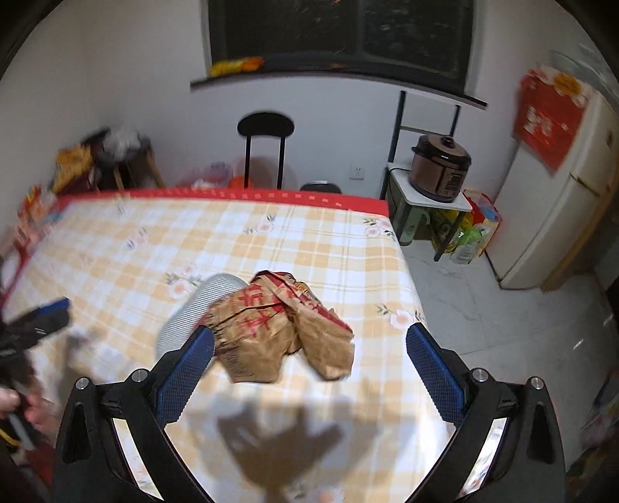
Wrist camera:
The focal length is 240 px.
Is a crumpled brown paper wrapper visible?

yes

